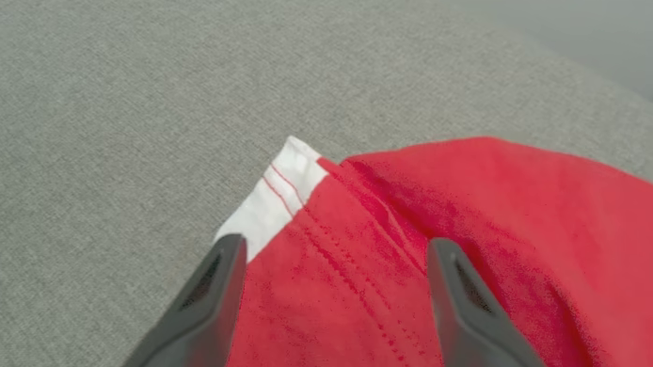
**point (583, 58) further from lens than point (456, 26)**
Yes

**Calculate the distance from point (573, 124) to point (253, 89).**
17.9 cm

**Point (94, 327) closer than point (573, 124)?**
Yes

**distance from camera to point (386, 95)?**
Roughly 26.1 cm.

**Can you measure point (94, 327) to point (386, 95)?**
About 18.4 cm, straight-line.

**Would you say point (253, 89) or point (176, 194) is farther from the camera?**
Point (253, 89) is farther.

